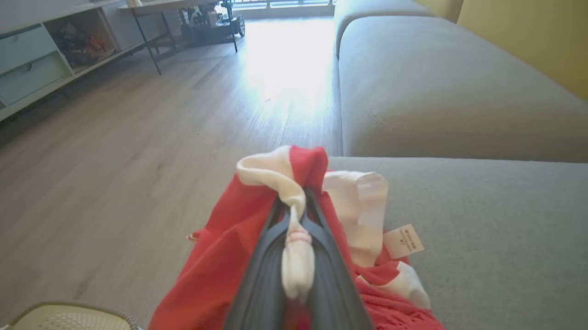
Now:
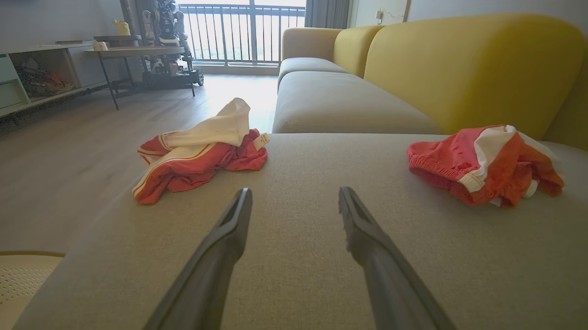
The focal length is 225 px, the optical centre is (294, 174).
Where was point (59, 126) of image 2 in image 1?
[106, 98]
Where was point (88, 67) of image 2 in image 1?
[125, 26]
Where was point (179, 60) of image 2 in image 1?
[218, 7]
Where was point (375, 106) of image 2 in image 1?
[515, 93]
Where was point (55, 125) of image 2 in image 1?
[102, 97]
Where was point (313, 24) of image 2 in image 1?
out of view
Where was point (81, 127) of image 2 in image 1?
[127, 98]
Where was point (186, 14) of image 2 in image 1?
out of view
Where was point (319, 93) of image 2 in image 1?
[416, 63]
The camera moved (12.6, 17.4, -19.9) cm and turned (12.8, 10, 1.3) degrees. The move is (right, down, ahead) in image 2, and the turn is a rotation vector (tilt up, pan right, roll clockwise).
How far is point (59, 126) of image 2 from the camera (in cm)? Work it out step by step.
Match in image 1: (106, 98)
Lens distortion: too large to triangulate
Depth: about 157.5 cm
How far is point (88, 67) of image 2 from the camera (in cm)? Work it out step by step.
Match in image 1: (125, 26)
Lens distortion: too large to triangulate
Depth: about 194.9 cm
